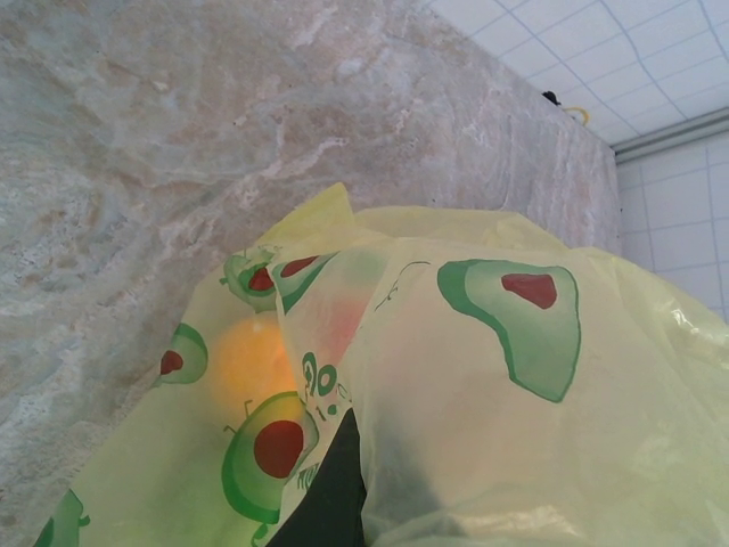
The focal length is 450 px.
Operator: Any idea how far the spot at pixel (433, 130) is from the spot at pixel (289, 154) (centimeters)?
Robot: about 18.3 centimeters
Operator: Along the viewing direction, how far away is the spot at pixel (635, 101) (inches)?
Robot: about 27.2 inches
